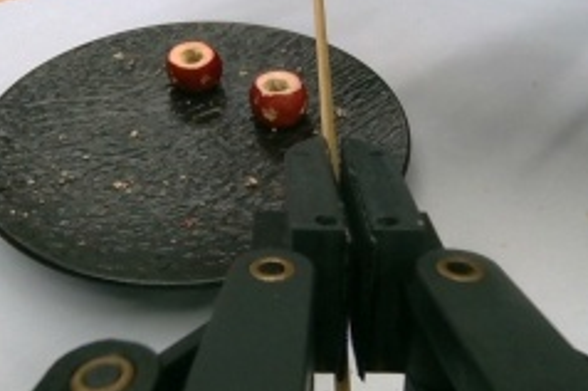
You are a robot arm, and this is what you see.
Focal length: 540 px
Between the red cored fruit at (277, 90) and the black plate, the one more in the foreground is the black plate.
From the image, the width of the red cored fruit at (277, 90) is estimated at 0.030 m.
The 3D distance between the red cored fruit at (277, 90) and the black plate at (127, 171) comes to 0.091 m.
